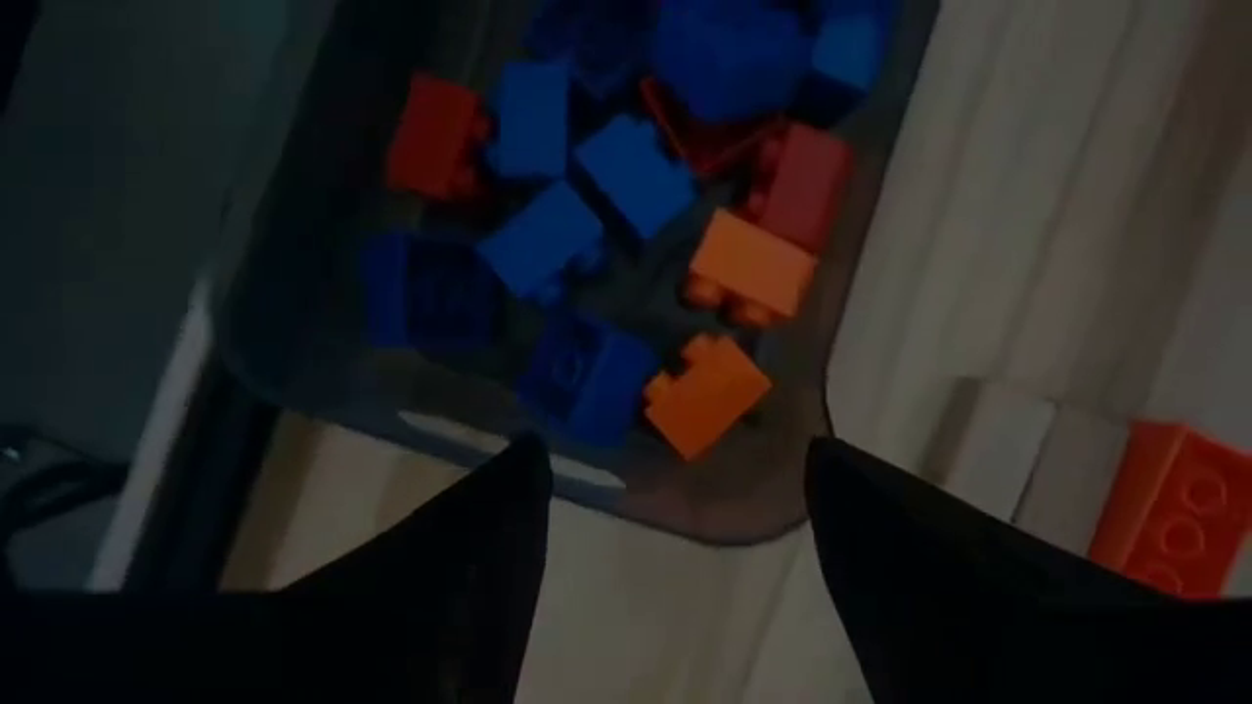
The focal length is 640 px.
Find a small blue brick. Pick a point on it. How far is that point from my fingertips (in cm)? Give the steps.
Where the fingertips would meet: pixel (689, 468), depth ~ 11.0 cm
Small blue brick: pixel (646, 184), depth ~ 17.2 cm
Forward = object depth - fingertip depth = 17.2 - 11.0 = 6.2 cm
Right of the fingertips ~ -0.6 cm
Down from the fingertips ~ -6.6 cm
Total distance = sqrt(forward**2 + right**2 + down**2) = sqrt(6.2**2 + (-0.6)**2 + (-6.6)**2) = 9.1 cm
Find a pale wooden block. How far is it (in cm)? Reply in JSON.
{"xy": [1084, 446], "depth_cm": 20.7}
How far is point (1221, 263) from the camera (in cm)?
20.8
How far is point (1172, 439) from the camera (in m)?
0.190
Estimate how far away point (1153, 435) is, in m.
0.196
